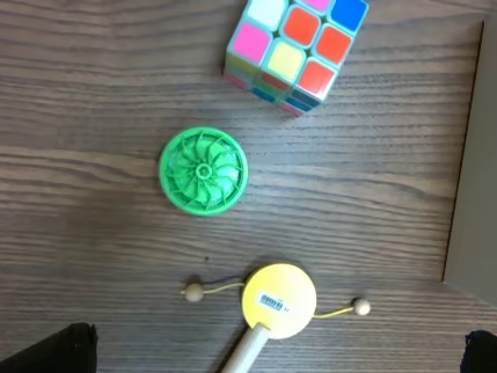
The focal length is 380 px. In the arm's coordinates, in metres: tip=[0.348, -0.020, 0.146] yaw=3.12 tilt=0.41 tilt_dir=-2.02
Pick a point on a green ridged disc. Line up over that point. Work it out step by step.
Green ridged disc: pixel (205, 173)
Going straight down, the gripper lands at: (236, 241)
Offset right in the picture ≈ -0.020 m
Offset up in the picture ≈ 0.044 m
Picture right, in the arm's axes = (cos(yaw), sin(yaw)) = (cos(3.12), sin(3.12)) = (-1.000, 0.022)
Picture up, in the arm's axes = (-sin(yaw), cos(yaw)) = (-0.022, -1.000)
Move = offset right × picture right + offset up × picture up = -0.020 × (-1.000, 0.022) + 0.044 × (-0.022, -1.000) = (0.019, -0.044) m
Goal = tip + move = (0.348, -0.020) + (0.019, -0.044) = (0.367, -0.064) m
Length of the move = √(0.019² + (-0.044)²) = 0.048 m
Lined up already (within 0.02 m)? 0.048 ≥ 0.02, so no
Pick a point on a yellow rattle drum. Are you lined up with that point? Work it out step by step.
Yellow rattle drum: pixel (278, 302)
Going straight down, the gripper lands at: (236, 241)
Offset right in the picture ≈ 0.027 m
Offset up in the picture ≈ -0.039 m
Picture right, in the arm's axes = (cos(yaw), sin(yaw)) = (cos(3.12), sin(3.12)) = (-1.000, 0.022)
Picture up, in the arm's axes = (-sin(yaw), cos(yaw)) = (-0.022, -1.000)
Move = offset right × picture right + offset up × picture up = 0.027 × (-1.000, 0.022) + (-0.039) × (-0.022, -1.000) = (-0.026, 0.040) m
Goal = tip + move = (0.348, -0.020) + (-0.026, 0.040) = (0.322, 0.020) m
Length of the move = √((-0.026)² + 0.040²) = 0.048 m
Lined up (within 0.02 m)? 0.048 ≥ 0.02, so no
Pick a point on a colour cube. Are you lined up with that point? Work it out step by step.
Colour cube: pixel (294, 45)
Going straight down, the gripper lands at: (236, 241)
Offset right in the picture ≈ 0.024 m
Offset up in the picture ≈ 0.108 m
Picture right, in the arm's axes = (cos(yaw), sin(yaw)) = (cos(3.12), sin(3.12)) = (-1.000, 0.022)
Picture up, in the arm's axes = (-sin(yaw), cos(yaw)) = (-0.022, -1.000)
Move = offset right × picture right + offset up × picture up = 0.024 × (-1.000, 0.022) + 0.108 × (-0.022, -1.000) = (-0.026, -0.107) m
Goal = tip + move = (0.348, -0.020) + (-0.026, -0.107) = (0.322, -0.127) m
Length of the move = √((-0.026)² + (-0.107)²) = 0.110 m
Lined up (within 0.02 m)? 0.110 ≥ 0.02, so no
